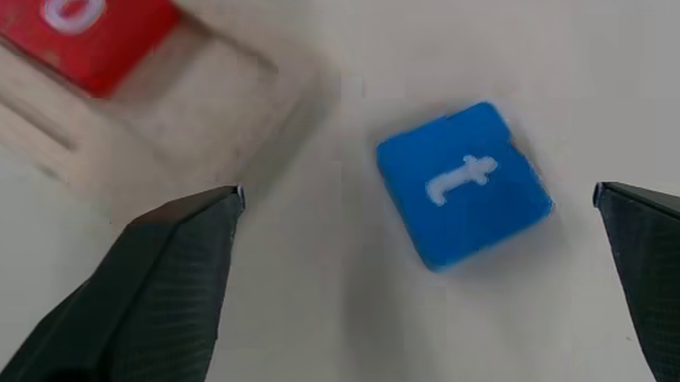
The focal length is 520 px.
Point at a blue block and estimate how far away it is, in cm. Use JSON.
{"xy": [463, 190], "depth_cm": 12.6}
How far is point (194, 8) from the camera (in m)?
0.155
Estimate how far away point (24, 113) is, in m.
0.141
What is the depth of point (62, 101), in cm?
14.2
